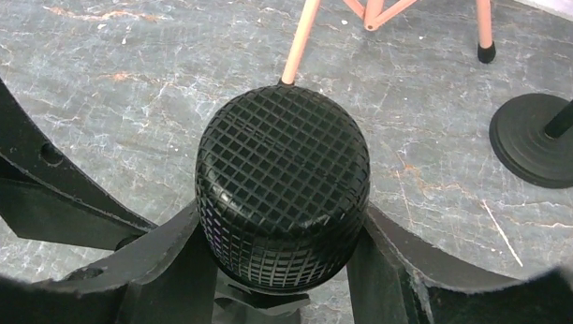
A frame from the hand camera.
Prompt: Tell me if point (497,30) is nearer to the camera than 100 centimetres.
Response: Yes

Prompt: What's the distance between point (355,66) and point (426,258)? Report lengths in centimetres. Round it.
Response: Roughly 43 centimetres.

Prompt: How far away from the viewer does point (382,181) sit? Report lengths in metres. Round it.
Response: It's roughly 0.42 metres from the lens.

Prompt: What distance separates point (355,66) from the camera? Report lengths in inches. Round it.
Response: 19 inches or so.

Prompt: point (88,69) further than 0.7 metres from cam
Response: No

